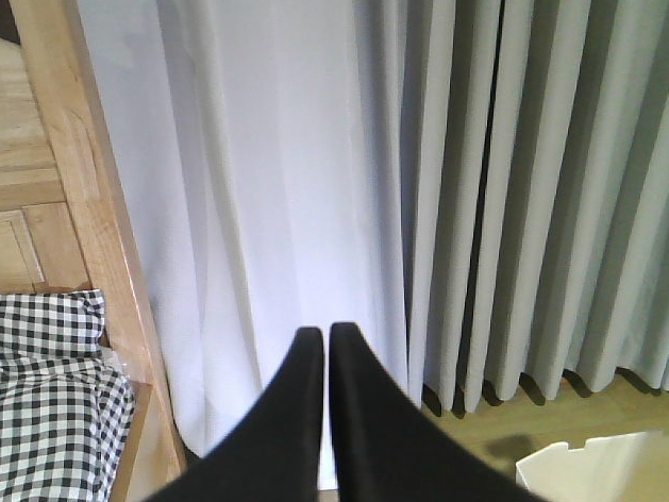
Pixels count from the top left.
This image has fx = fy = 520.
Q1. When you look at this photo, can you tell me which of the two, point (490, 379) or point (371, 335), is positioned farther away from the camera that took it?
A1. point (490, 379)

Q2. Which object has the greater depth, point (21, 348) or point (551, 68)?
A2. point (551, 68)

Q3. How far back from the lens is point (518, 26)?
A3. ~0.89 m

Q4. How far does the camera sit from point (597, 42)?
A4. ~0.97 m

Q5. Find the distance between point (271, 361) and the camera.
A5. ~0.95 m

